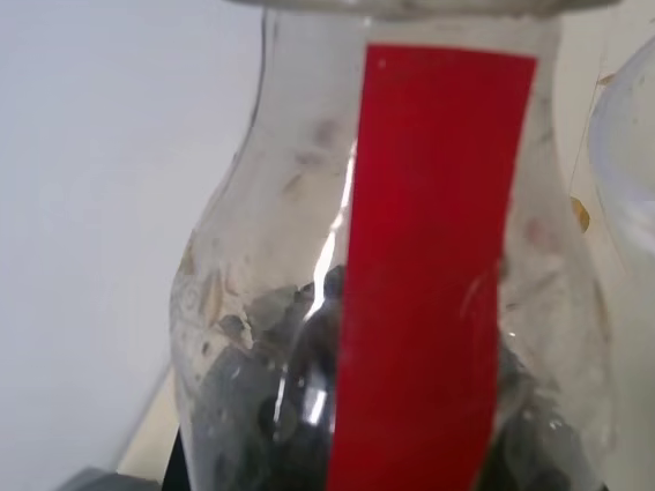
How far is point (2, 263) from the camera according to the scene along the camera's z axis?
0.425 meters

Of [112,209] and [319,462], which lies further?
[112,209]

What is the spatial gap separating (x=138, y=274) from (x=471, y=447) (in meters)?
0.461

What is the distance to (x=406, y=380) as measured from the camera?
86mm

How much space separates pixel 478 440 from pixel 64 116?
438 mm

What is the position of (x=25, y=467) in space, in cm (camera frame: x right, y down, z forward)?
(-30.2, 22.3, 43.7)

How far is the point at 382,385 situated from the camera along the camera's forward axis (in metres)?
0.084

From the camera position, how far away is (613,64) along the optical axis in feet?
1.037

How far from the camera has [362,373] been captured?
0.091 m

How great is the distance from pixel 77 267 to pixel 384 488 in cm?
46.6

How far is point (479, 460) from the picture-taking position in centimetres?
6.3

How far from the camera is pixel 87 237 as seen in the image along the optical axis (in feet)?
1.441

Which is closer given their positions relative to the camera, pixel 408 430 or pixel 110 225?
pixel 408 430

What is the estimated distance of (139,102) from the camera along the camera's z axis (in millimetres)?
412

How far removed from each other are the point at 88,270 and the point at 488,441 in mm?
469

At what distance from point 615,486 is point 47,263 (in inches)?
18.75

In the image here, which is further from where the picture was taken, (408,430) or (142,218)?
(142,218)

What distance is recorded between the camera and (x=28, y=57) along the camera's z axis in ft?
1.187

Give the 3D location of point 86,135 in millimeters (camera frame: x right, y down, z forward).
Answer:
(-219, -100, 407)

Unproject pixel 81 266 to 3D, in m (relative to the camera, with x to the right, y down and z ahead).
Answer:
(-0.247, 0.021, 0.448)
